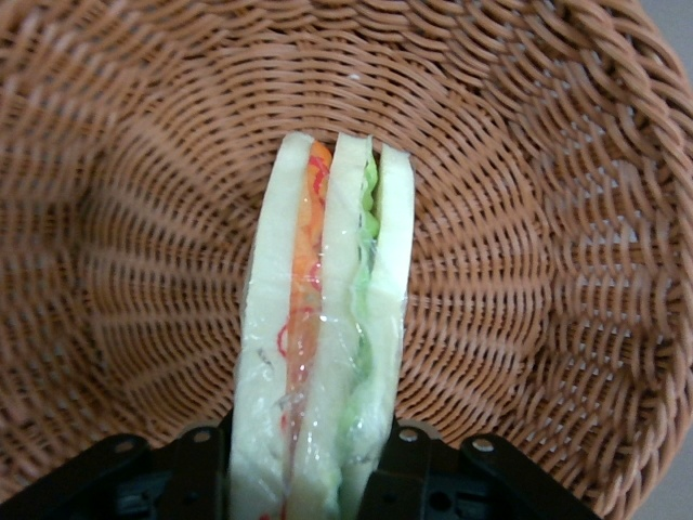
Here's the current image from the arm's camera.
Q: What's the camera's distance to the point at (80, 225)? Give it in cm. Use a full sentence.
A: The point at (80, 225) lies at roughly 18.9 cm from the camera.
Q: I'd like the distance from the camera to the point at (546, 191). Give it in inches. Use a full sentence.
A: The estimated depth of the point at (546, 191) from the camera is 6.9 in.
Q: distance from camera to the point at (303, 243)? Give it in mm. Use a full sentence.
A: From the lens, the point at (303, 243) is about 129 mm away.
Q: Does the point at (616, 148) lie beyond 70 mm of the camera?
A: yes
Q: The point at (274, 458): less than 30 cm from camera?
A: yes
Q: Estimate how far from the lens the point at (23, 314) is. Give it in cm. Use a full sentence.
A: The distance from the camera to the point at (23, 314) is 17.9 cm.
